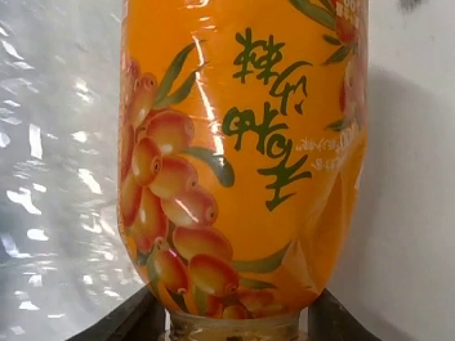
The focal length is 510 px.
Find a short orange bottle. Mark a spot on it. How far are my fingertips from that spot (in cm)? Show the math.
Where the fingertips would meet: at (235, 298), depth ~ 14.9 cm
Short orange bottle: at (245, 63), depth ~ 10.2 cm
Forward = object depth - fingertip depth = 10.2 - 14.9 = -4.7 cm
Right of the fingertips ~ 0.4 cm
Down from the fingertips ~ -5.3 cm
Straight-line distance = sqrt(forward**2 + right**2 + down**2) = sqrt((-4.7)**2 + 0.4**2 + (-5.3)**2) = 7.1 cm
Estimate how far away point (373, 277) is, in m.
0.18
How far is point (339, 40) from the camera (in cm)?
10.8
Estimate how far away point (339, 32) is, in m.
0.11
